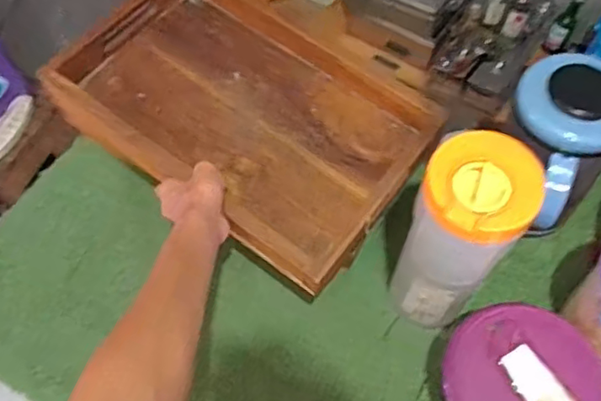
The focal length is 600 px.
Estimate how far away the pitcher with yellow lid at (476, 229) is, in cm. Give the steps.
Edges: (508, 135), (415, 323)
Actual size ≈ 20.2 cm
Apparent size = sqrt((508 - 415)^2 + (323 - 135)^2) = 210 px
Depth = focal length * actual size / apparent size = 600 * 20.2 / 210 = 57.7 cm
